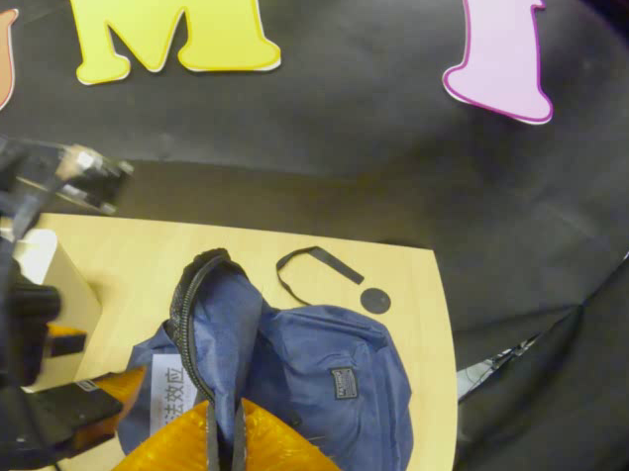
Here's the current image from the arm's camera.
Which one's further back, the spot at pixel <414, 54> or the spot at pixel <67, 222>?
the spot at pixel <67, 222>
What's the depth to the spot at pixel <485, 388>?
88.4 centimeters
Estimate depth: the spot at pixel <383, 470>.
28.3 centimeters
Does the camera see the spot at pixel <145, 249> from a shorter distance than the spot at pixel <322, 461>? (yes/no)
no
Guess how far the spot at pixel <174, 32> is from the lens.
34.1 centimeters
